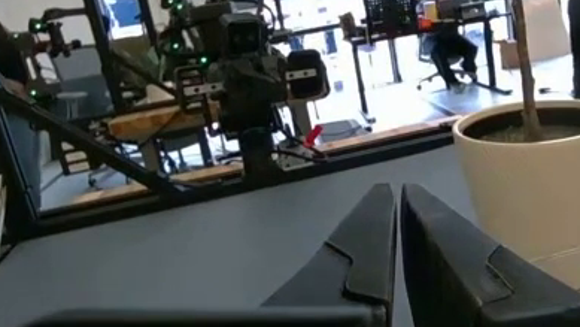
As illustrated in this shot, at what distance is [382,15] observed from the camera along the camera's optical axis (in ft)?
14.791

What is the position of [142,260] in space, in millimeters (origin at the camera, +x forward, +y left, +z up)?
(671, 187, -123)

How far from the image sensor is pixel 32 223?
2.874 ft

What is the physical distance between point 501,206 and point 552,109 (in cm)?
11.4

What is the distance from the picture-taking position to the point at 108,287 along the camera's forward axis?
0.624m

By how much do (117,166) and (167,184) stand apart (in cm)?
8.9

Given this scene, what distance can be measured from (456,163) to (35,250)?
0.665 metres

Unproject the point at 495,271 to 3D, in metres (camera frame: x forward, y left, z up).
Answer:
(0.066, -0.029, -0.015)

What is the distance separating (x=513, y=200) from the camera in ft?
1.280

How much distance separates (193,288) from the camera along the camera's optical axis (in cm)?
56.2

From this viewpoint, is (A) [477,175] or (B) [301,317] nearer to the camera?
(B) [301,317]

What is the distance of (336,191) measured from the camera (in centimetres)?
74.1

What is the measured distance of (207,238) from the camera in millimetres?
695

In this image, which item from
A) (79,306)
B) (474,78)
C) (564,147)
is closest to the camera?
(564,147)

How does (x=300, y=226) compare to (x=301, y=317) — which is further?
(x=300, y=226)

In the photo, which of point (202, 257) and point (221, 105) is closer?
point (202, 257)

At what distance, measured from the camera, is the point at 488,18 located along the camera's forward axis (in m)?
4.517

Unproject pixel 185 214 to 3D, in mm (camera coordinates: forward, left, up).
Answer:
(807, 160, -78)

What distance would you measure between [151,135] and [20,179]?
4.148ft

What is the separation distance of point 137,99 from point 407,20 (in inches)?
115.07

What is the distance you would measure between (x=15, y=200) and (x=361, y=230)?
903 millimetres

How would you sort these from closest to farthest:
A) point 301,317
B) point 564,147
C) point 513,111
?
point 301,317 < point 564,147 < point 513,111

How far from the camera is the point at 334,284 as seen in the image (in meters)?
0.065
